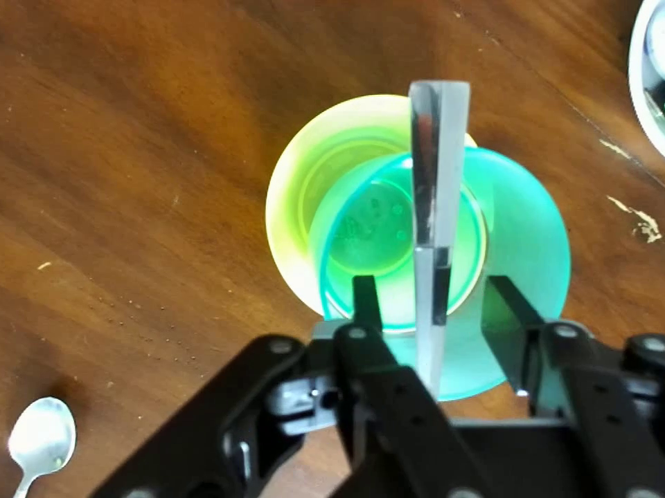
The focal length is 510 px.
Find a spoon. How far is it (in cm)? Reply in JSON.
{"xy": [41, 438], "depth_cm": 29.2}
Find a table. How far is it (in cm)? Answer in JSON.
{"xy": [136, 208], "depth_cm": 28.7}
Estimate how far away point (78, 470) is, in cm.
30.6
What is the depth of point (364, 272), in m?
0.308
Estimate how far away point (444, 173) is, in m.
0.138
